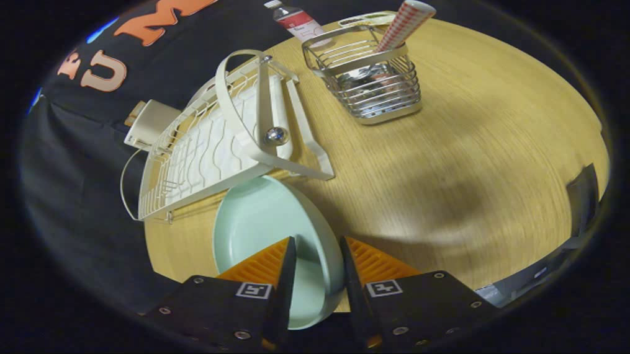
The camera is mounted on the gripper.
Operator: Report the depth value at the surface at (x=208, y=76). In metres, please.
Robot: 0.531 metres
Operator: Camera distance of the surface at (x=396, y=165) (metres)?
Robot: 0.168 metres
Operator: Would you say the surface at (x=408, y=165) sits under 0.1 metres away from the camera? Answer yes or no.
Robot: no
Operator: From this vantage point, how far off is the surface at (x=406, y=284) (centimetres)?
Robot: 7.0 centimetres
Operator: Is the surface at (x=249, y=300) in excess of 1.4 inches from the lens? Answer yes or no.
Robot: yes
